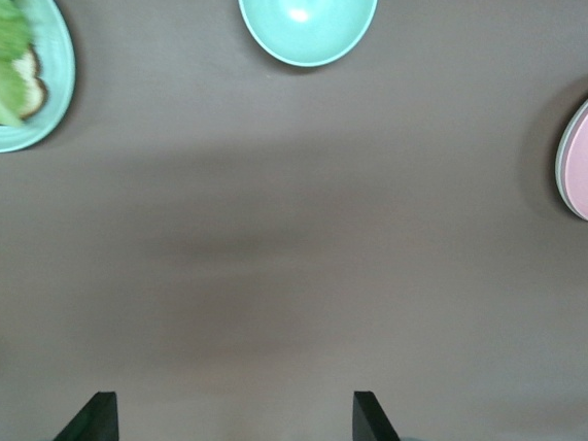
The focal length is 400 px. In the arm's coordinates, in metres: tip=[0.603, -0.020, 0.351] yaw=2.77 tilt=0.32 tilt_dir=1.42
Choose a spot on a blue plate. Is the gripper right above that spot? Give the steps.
Blue plate: pixel (303, 31)
Going straight down, the gripper lands at: (231, 187)
Offset right in the picture ~ 0.084 m
Offset up in the picture ~ 0.168 m
Picture right, in the arm's axes = (cos(yaw), sin(yaw)) = (cos(2.77), sin(2.77)) = (-0.932, 0.363)
Picture up, in the arm's axes = (-sin(yaw), cos(yaw)) = (-0.363, -0.932)
Move = offset right * picture right + offset up * picture up = 0.084 * (-0.932, 0.363) + 0.168 * (-0.363, -0.932) = (-0.139, -0.126) m
New position = tip + move = (0.603, -0.020) + (-0.139, -0.126) = (0.464, -0.146) m
Length of the move = sqrt((-0.139)**2 + (-0.126)**2) = 0.188 m
Lined up (within 0.02 m)? 0.188 >= 0.02, so no
